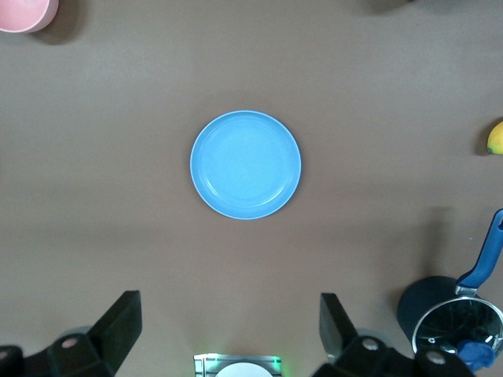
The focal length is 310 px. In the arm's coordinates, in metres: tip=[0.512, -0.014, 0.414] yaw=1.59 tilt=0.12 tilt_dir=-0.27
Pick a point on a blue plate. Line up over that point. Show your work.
Blue plate: at (245, 164)
Where the gripper would land: (253, 170)
Offset right in the picture ≈ -0.014 m
Offset up in the picture ≈ 0.011 m
Picture right, in the arm's axes = (cos(yaw), sin(yaw)) = (cos(1.59), sin(1.59)) = (-0.019, 1.000)
Picture up, in the arm's axes = (-sin(yaw), cos(yaw)) = (-1.000, -0.019)
Move = offset right × picture right + offset up × picture up = -0.014 × (-0.019, 1.000) + 0.011 × (-1.000, -0.019) = (-0.011, -0.014) m
New position = tip + move = (0.512, -0.014) + (-0.011, -0.014) = (0.501, -0.028) m
Distance to move = √((-0.011)² + (-0.014)²) = 0.018 m
Lined up before moving (within 0.02 m)? 0.018 < 0.02, so yes
